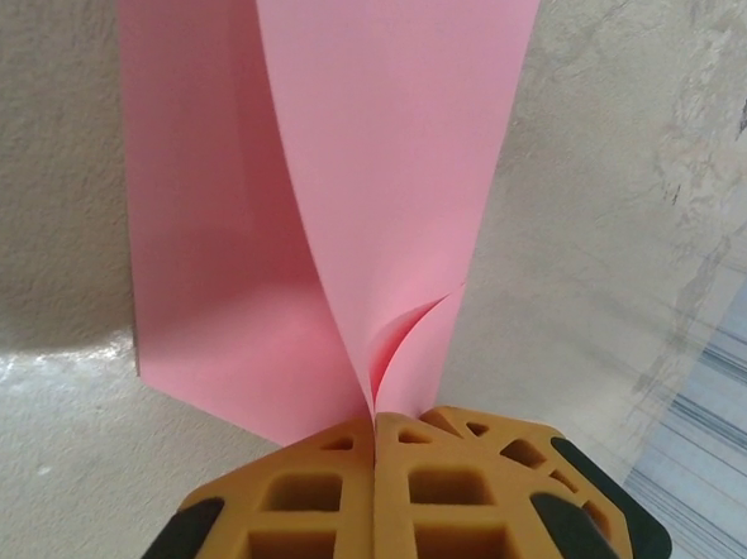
Along the approach direction, how far is the paper at 276,324 past the fingertips?
approximately 19 mm
quick check: the paper at 276,324 left or right of the tool tip
left
For alignment with the paper at 276,324, how much vertical motion in the tool frame does the gripper need?
13 mm up
